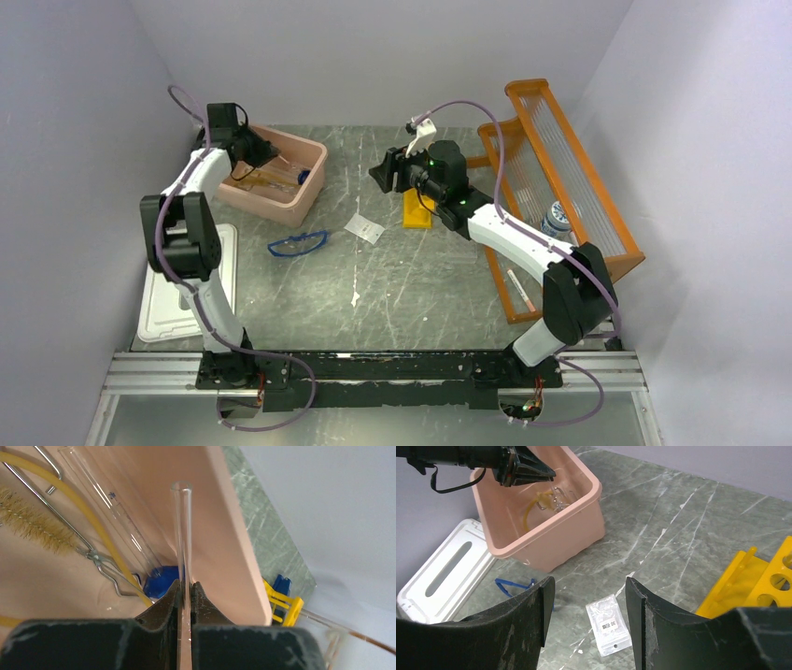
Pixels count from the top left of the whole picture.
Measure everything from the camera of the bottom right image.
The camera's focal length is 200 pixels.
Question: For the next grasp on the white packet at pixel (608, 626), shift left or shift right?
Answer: Right.

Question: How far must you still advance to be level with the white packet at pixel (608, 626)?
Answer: 2 in.

